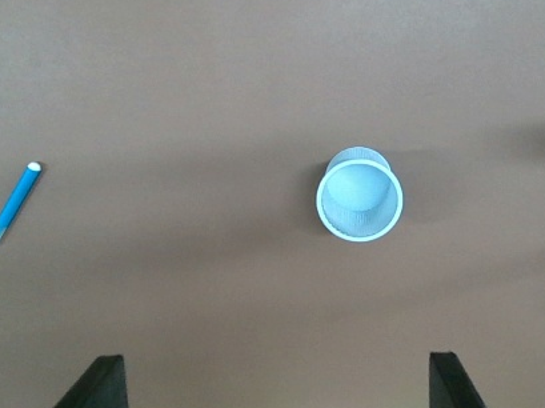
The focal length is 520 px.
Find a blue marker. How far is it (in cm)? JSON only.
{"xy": [29, 178], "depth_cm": 64.8}
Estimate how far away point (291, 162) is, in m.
0.636
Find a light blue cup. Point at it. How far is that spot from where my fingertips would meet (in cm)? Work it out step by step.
Where the fingertips would meet: pixel (278, 362), depth ≈ 16.4 cm
Light blue cup: pixel (360, 195), depth ≈ 63.0 cm
Ahead = object depth - fingertip depth = 63.0 - 16.4 = 46.6 cm
Right of the fingertips ≈ 7.0 cm
Down from the fingertips ≈ -3.4 cm
Straight-line distance = sqrt(ahead^2 + right^2 + down^2) = sqrt(46.6^2 + 7.0^2 + (-3.4)^2) = 47.2 cm
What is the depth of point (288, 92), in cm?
61.8
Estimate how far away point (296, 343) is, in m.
0.688
